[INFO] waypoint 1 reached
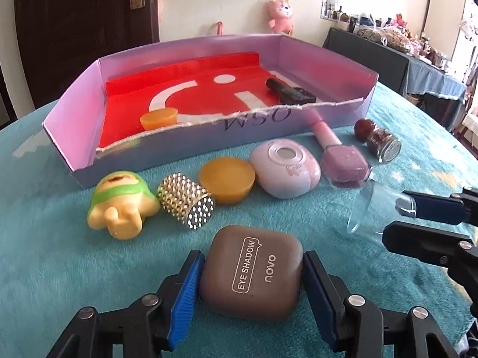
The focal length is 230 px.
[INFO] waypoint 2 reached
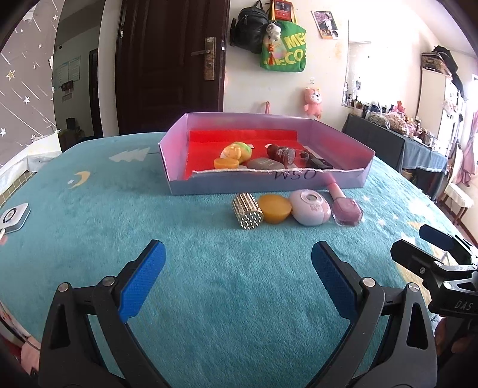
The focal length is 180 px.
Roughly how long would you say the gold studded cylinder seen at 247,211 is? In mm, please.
Approx. 40 mm
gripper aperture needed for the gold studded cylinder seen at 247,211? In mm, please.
Approx. 25 mm
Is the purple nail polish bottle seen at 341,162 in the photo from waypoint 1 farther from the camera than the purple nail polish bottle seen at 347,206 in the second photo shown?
No
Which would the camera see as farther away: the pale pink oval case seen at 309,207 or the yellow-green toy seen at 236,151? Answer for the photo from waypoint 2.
The yellow-green toy
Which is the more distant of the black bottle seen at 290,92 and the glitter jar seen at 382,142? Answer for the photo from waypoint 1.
The black bottle
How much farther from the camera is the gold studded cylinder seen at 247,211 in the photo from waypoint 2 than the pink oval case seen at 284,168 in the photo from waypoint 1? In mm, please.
26 mm
